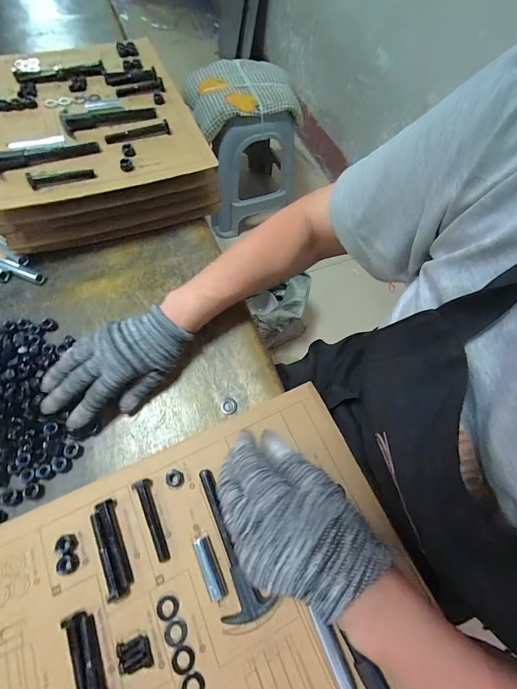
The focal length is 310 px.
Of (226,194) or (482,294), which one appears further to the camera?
(226,194)

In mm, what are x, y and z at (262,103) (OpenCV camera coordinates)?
(15, -860, 1110)

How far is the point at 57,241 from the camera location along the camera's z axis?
0.43 metres

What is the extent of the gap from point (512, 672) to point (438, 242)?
27.6 centimetres

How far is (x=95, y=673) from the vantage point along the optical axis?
251 mm

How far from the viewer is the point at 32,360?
36.8 cm

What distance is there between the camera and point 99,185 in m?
0.39

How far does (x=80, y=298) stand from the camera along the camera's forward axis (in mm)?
423

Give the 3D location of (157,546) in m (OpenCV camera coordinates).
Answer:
(-0.095, 0.191, 0.294)

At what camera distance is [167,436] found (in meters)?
0.35

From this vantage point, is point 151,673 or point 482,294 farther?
point 151,673

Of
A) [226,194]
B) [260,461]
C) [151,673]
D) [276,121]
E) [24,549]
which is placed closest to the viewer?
[260,461]

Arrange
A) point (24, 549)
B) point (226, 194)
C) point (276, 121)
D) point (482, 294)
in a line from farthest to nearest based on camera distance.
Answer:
point (226, 194) → point (276, 121) → point (24, 549) → point (482, 294)

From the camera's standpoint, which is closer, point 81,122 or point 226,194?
point 81,122

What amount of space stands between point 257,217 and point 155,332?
130.0 centimetres

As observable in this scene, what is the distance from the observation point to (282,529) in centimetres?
19.3

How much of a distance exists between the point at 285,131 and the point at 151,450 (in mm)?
1319

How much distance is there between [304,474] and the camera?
8.98 inches

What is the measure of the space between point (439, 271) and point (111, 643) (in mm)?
400

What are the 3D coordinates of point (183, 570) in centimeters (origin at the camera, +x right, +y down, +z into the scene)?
(-7.0, 21.1, 29.0)

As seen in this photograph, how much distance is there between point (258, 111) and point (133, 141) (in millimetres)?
892

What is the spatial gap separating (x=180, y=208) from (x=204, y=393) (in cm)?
28.0

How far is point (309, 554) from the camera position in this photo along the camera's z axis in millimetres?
192
